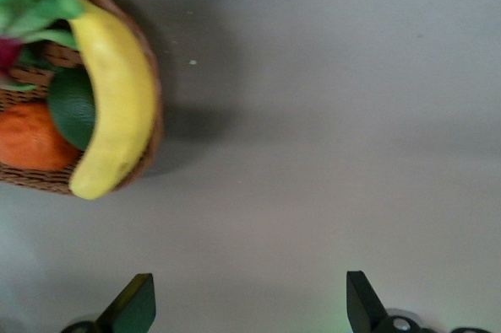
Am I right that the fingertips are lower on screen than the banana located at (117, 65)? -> Yes.
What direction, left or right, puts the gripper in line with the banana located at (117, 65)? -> Left.
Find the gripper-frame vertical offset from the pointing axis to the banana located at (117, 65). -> 4.5 in up.
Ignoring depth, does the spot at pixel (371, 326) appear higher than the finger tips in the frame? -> No.
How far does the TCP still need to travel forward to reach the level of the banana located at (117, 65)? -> 2.6 in.
